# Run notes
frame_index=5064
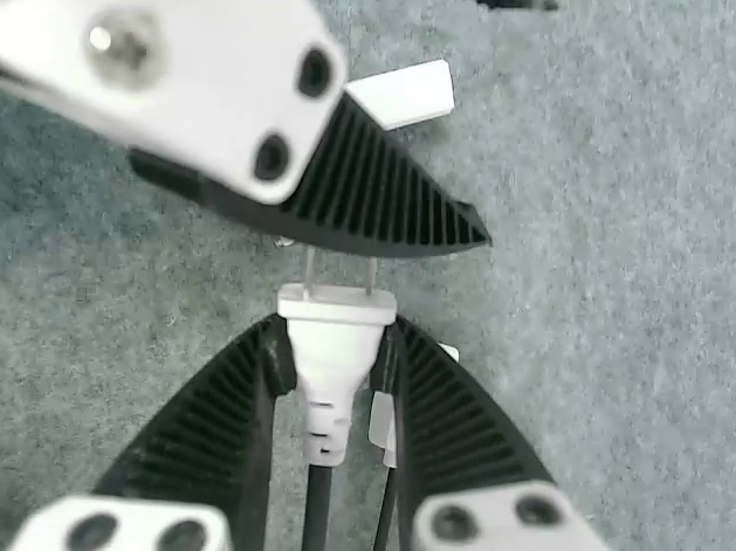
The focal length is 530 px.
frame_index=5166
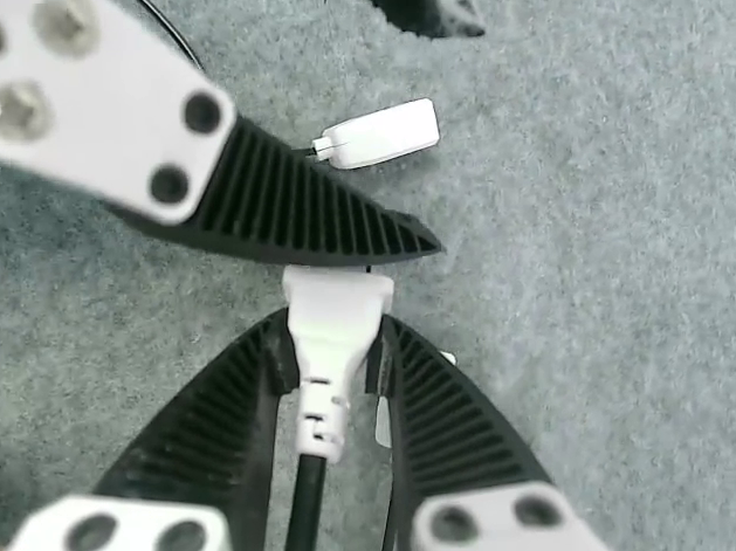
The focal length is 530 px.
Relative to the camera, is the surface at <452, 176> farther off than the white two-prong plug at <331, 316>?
yes
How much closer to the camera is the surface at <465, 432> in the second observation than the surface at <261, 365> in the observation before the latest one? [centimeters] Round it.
2 centimeters
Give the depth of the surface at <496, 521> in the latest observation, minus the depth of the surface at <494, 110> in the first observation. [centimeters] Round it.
-20 centimeters
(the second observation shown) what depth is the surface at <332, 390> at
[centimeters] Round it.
approximately 13 centimeters
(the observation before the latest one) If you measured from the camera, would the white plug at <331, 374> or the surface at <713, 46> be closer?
the white plug at <331, 374>
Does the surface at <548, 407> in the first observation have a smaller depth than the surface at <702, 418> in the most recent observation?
yes
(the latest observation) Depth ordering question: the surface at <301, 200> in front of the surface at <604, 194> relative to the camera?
yes
